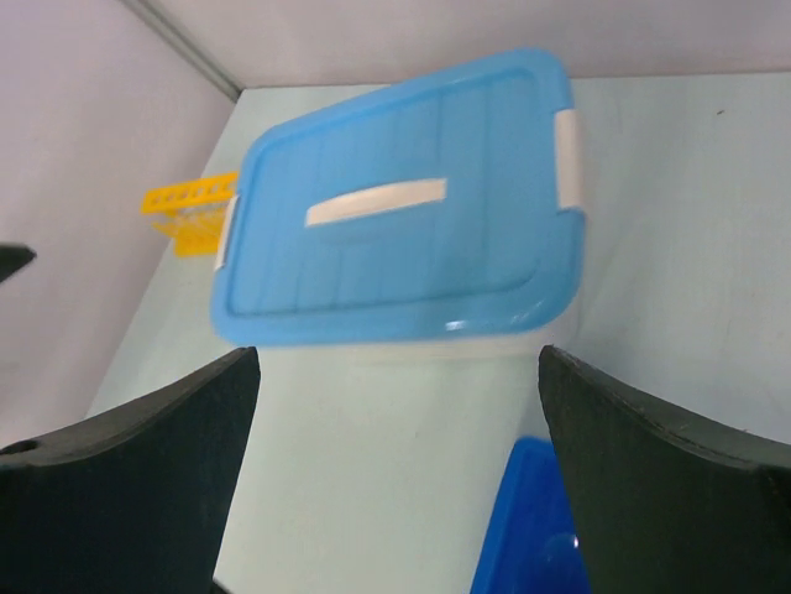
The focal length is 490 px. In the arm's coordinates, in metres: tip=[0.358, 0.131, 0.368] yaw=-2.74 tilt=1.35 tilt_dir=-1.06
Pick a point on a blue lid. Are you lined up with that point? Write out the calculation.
Blue lid: at (471, 253)
Going straight down, the gripper lands at: (577, 467)
Error right in the picture ≈ -0.026 m
Error up in the picture ≈ 0.131 m
Picture right, in the arm's axes = (cos(yaw), sin(yaw)) = (cos(-2.74), sin(-2.74)) = (-0.920, -0.391)
Picture up, in the arm's axes = (-sin(yaw), cos(yaw)) = (0.391, -0.920)
Move = error right · picture right + error up · picture up = -0.026 · (-0.920, -0.391) + 0.131 · (0.391, -0.920) = (0.075, -0.110) m
Target = tip + move = (0.358, 0.131) + (0.075, -0.110) = (0.433, 0.021) m
Length of the move = √(0.075² + (-0.110)²) = 0.133 m
Lined up (within 0.02 m)? 0.133 ≥ 0.02, so no
